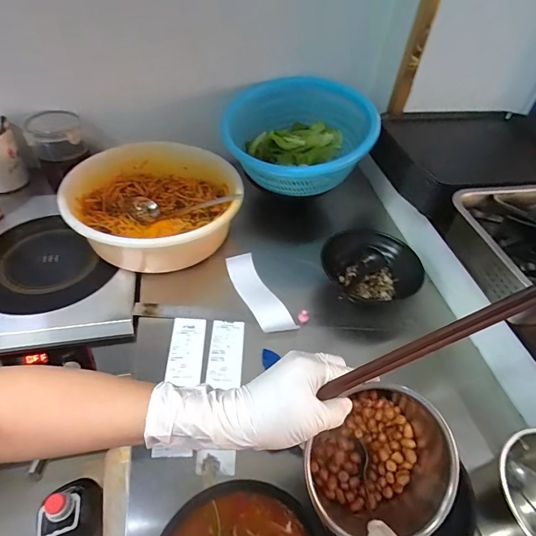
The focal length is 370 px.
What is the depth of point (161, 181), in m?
0.736
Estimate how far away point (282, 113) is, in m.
0.792
